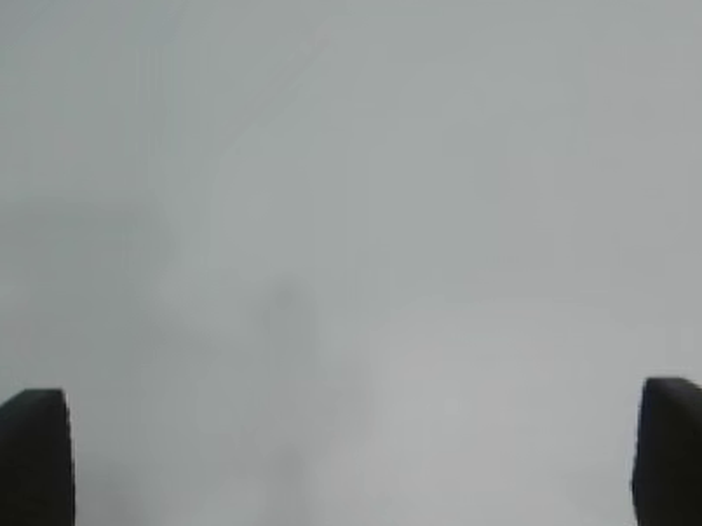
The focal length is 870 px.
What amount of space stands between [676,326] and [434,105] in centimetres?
16.3

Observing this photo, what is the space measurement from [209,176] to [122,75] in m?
0.090

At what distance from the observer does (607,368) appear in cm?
37.6

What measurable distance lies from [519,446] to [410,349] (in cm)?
6.1

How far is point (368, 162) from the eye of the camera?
438 mm

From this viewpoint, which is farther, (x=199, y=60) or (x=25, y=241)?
(x=199, y=60)

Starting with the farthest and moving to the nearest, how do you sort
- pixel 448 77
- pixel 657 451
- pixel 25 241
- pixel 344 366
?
pixel 448 77, pixel 25 241, pixel 344 366, pixel 657 451

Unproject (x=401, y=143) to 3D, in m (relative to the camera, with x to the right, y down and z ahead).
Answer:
(0.026, -0.061, 0.443)

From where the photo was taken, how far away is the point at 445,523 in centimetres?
34.6

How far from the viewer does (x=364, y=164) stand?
0.438m

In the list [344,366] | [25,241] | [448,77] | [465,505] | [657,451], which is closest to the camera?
[657,451]

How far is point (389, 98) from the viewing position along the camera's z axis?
460 mm

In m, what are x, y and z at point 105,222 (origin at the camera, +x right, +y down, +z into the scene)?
(-0.121, -0.020, 0.427)

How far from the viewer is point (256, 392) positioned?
37.7 cm

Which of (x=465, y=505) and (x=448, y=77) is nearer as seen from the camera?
(x=465, y=505)

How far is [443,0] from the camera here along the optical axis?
496 millimetres

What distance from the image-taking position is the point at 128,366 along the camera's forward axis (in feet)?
1.266

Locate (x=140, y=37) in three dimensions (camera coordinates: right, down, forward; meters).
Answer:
(-0.121, -0.129, 0.491)

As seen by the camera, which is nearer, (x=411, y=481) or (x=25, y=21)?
(x=411, y=481)

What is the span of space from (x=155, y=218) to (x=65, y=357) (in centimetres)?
8.0

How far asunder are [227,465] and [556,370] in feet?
0.471

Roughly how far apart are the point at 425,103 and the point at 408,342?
13.9cm

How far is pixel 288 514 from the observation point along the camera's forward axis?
350 mm
